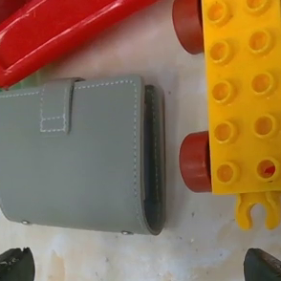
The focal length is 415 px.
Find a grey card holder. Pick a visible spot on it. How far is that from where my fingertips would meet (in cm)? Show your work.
Where the fingertips would meet: at (135, 257), depth: about 14.9 cm
Grey card holder: at (75, 154), depth: about 20.8 cm
Forward = object depth - fingertip depth = 20.8 - 14.9 = 5.9 cm
Right of the fingertips: about -3.1 cm
Down from the fingertips: about -4.3 cm
Straight-line distance = sqrt(forward^2 + right^2 + down^2) = sqrt(5.9^2 + (-3.1)^2 + (-4.3)^2) = 7.9 cm
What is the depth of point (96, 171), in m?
0.20
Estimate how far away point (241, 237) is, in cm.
19.0
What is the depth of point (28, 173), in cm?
22.7
